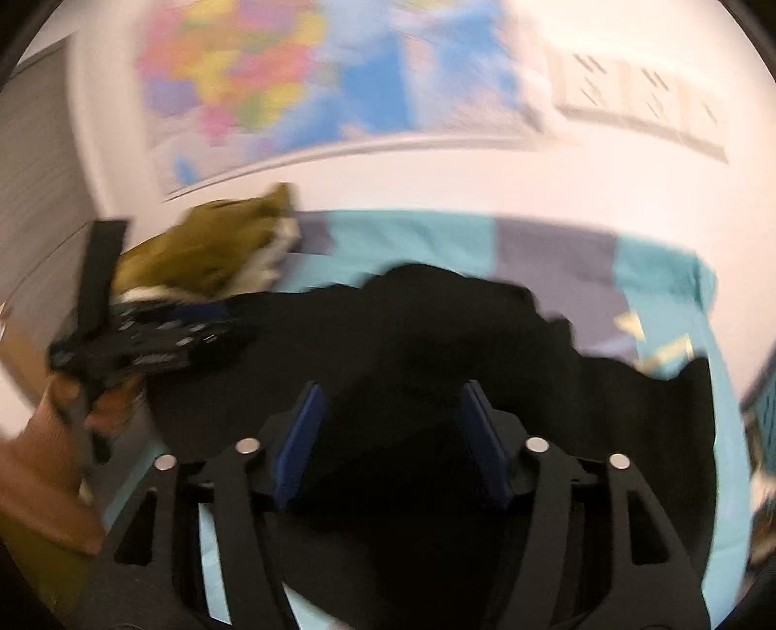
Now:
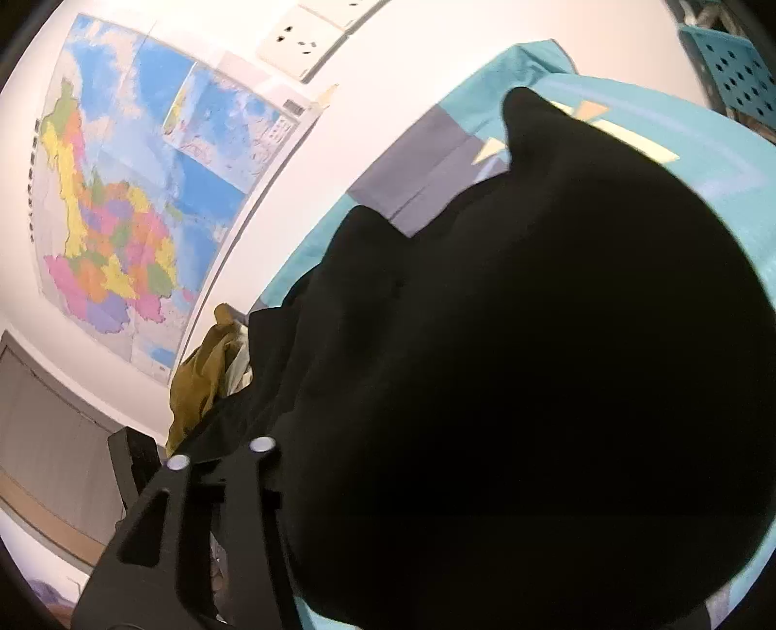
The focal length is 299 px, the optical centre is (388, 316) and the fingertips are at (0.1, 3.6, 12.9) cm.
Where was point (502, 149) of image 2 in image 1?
[640, 339]
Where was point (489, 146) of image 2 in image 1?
[632, 320]
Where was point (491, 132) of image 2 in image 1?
[635, 302]
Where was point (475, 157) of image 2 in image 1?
[616, 317]
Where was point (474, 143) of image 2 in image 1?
[619, 299]
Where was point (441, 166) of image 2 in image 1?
[585, 287]
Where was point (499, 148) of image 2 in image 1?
[638, 333]
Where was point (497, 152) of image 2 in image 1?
[636, 337]
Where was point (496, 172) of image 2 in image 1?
[627, 360]
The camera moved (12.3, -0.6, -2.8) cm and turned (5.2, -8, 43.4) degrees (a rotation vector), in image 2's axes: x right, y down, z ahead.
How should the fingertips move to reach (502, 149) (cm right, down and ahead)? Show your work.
Match in image 1: (640, 339)
Lens distortion: too large to triangulate
Estimated depth ≈ 20.7 cm
Right of the camera ≈ 9.5 cm
Down from the camera ≈ -13.8 cm
From the fingertips = (right, down, depth) − fingertips = (9.5, -13.8, 20.7) − (0.1, 3.6, 12.9) = (9.4, -17.4, 7.8) cm
Between the fingers? no
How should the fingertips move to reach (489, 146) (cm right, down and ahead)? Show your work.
Match in image 1: (632, 320)
Lens distortion: too large to triangulate
Estimated depth ≈ 22.7 cm
Right of the camera ≈ 9.2 cm
Down from the camera ≈ -15.4 cm
From the fingertips = (right, down, depth) − fingertips = (9.2, -15.4, 22.7) − (0.1, 3.6, 12.9) = (9.1, -19.0, 9.8) cm
Between the fingers? no
